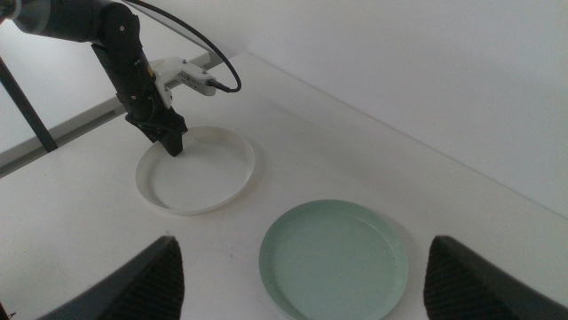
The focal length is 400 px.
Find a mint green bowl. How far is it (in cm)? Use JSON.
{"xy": [334, 259], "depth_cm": 52.6}
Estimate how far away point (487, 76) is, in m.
0.538
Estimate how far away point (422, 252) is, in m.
0.533
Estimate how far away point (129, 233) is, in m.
0.561
